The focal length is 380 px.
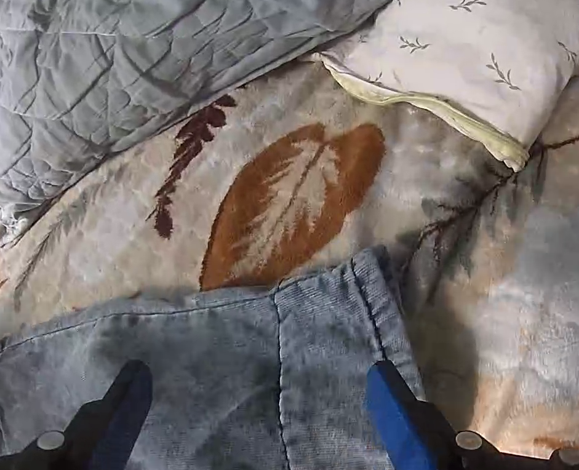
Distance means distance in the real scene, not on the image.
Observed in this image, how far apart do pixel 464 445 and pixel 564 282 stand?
0.13 m

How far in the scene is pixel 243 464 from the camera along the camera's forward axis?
15.5cm

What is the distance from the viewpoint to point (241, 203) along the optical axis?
27.4cm

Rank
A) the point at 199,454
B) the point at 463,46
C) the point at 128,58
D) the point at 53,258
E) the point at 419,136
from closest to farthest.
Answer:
1. the point at 199,454
2. the point at 463,46
3. the point at 419,136
4. the point at 128,58
5. the point at 53,258

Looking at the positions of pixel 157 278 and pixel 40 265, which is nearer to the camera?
pixel 157 278

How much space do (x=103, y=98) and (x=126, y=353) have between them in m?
0.23

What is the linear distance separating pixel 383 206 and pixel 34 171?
37.5 centimetres

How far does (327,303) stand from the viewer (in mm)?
191

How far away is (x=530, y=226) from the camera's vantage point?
0.580 ft

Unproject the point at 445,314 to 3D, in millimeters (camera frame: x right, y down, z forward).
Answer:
(80, 39, 178)

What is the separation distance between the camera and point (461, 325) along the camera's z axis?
0.17 meters

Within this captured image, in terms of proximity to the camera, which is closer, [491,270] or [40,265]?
[491,270]

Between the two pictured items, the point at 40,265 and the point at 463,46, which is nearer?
the point at 463,46

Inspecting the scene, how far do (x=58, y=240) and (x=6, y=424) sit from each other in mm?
208

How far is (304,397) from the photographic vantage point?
0.534 ft

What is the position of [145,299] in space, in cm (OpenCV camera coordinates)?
(-10.9, 4.8, 26.9)

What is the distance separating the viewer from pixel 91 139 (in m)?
0.34

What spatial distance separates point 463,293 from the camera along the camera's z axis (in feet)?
0.59

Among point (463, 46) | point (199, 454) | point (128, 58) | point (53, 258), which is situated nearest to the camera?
point (199, 454)

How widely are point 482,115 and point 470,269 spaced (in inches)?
3.42

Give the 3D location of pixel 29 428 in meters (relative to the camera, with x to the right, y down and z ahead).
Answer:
(-0.218, 0.161, 0.232)

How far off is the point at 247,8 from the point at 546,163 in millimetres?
230

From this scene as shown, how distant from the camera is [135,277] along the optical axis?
11.22 inches
